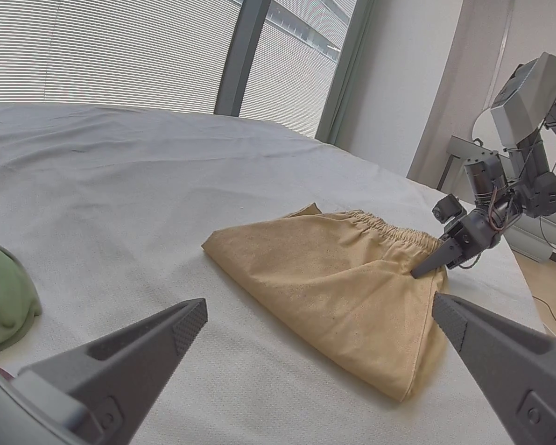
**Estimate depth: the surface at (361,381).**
186 mm.

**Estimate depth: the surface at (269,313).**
234 mm.

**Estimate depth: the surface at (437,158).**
2140 mm.

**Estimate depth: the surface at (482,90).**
1666 mm.

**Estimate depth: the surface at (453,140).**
1867 mm.

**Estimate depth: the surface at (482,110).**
1737 mm.

